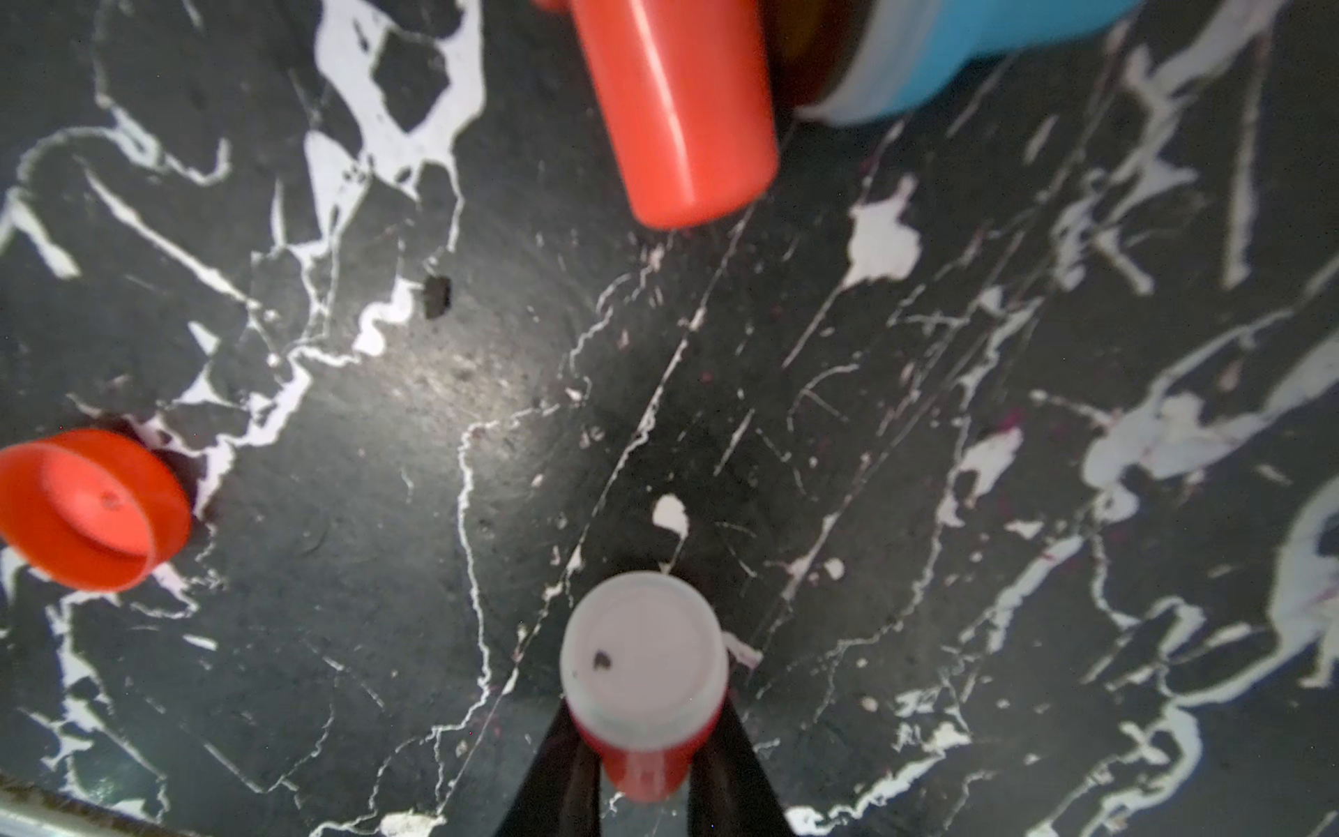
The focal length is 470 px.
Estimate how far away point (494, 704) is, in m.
0.099
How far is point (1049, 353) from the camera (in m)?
0.072
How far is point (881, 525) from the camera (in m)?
0.082
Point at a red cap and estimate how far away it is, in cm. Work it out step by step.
Position in the image: (95, 507)
Endpoints: (95, 430), (95, 591)
Size in the image = 591 - 430 = 161 px
Real size ≈ 2.8 cm
Depth = focal length × real size / size in the image = 470 × 2.8 / 161 = 8.2 cm
